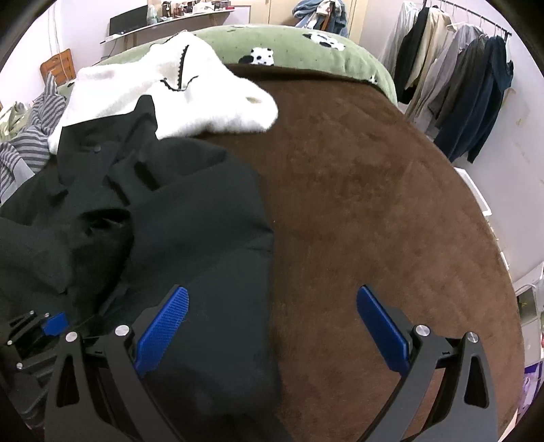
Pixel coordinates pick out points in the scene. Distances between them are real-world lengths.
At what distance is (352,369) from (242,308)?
0.367 ft

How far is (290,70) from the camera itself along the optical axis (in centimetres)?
42.4

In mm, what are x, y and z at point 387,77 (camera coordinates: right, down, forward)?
(386, -496, 482)

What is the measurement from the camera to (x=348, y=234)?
8.55 inches

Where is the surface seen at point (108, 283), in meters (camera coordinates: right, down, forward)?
(-0.147, 0.052, 0.142)

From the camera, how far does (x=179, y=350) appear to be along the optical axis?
0.418ft

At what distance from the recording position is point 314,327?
16.4 centimetres

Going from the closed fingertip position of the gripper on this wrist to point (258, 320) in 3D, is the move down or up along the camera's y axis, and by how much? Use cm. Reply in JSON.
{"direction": "down", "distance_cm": 3.3}

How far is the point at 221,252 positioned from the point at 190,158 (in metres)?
0.110

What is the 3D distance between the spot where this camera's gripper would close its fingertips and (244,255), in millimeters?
51

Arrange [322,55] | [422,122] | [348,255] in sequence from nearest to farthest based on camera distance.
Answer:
[348,255], [322,55], [422,122]

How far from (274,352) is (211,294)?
0.072 meters

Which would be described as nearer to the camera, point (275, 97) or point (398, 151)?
point (398, 151)

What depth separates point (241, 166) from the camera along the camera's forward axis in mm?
210

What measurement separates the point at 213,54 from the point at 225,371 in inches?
22.14

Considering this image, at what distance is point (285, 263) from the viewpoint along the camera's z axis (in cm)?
19.8

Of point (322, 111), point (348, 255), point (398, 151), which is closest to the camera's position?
point (348, 255)

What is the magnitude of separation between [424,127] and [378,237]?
3.017 ft

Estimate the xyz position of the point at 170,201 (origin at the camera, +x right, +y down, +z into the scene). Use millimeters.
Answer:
(-99, -25, 189)

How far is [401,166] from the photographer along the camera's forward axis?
28.5cm

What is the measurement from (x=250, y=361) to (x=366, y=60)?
29.16 inches

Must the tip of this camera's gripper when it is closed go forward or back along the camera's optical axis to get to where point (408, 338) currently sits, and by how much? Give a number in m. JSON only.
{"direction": "back", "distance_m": 0.069}

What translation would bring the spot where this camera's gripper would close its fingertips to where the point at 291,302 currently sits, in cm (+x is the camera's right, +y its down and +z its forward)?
(1.7, 3.1, 4.8)

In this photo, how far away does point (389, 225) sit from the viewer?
0.224 metres

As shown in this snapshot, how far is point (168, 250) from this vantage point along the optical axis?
17.6 cm

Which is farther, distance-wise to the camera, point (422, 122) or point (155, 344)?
point (422, 122)

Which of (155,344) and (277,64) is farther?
(277,64)
